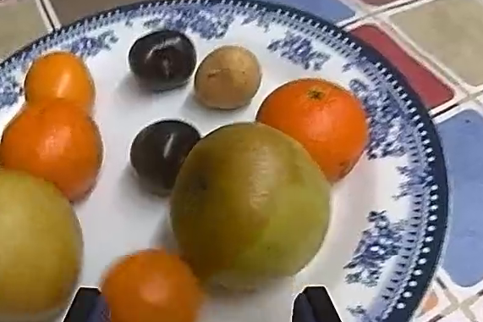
<question>To decrease the gap between the small orange seen at column 151, row 302 and the green pear by moving only the small orange seen at column 151, row 302, do I sweep it right or left in the image?</question>
<answer>right</answer>
<question>To drag the green pear away from the small orange seen at column 151, row 302, should I pull it leftward in the picture?</question>
<answer>no</answer>
